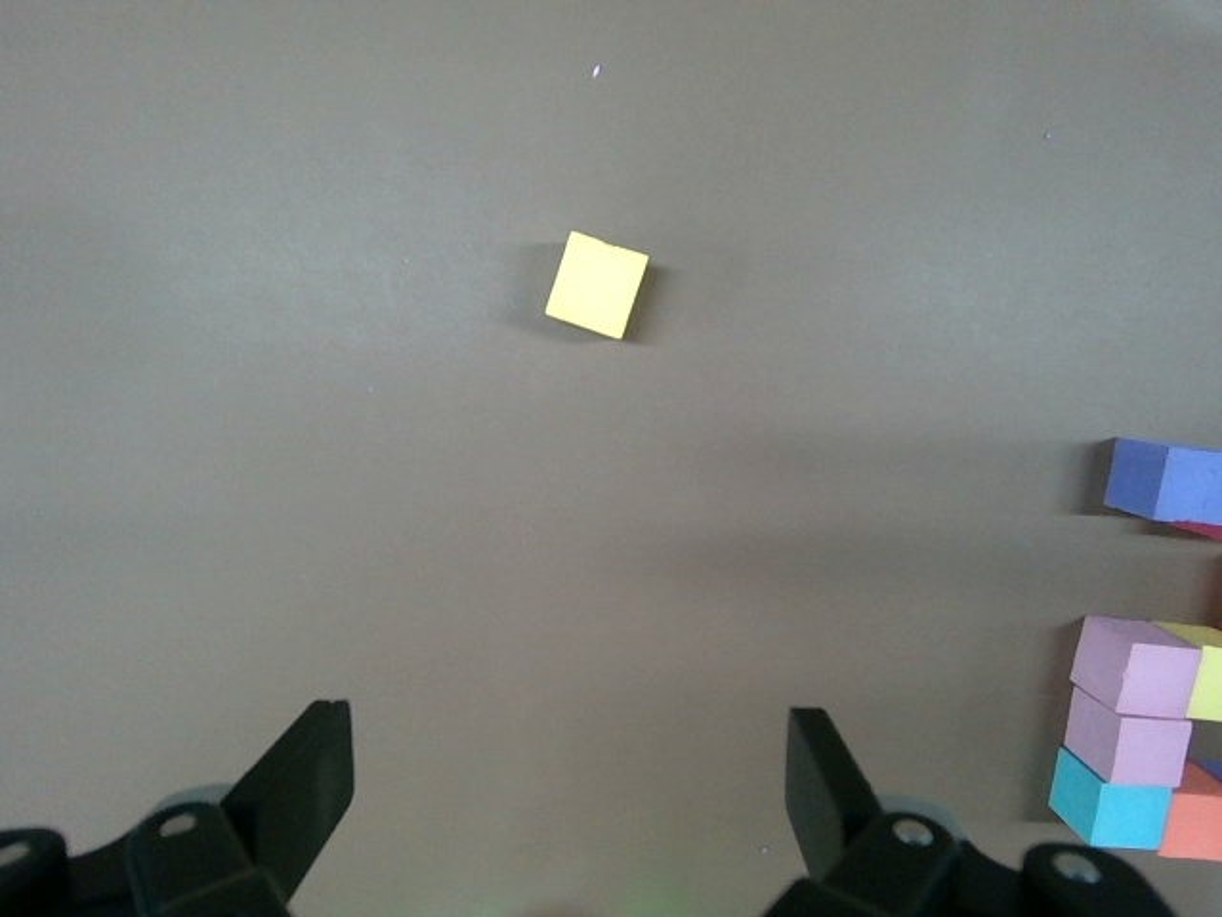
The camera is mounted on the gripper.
in this photo, which way does the purple block at <1131, 663> have to slide to end up at the yellow cube at <600, 276>: right or left?
=> Left.
I'm curious, is the yellow cube at <600, 276> narrower than 0.03 m?
=> No.
Considering only the image's vertical axis, to reach the purple block at <1131, 663>, which way does the yellow cube at <600, 276> need to move?
=> Down.
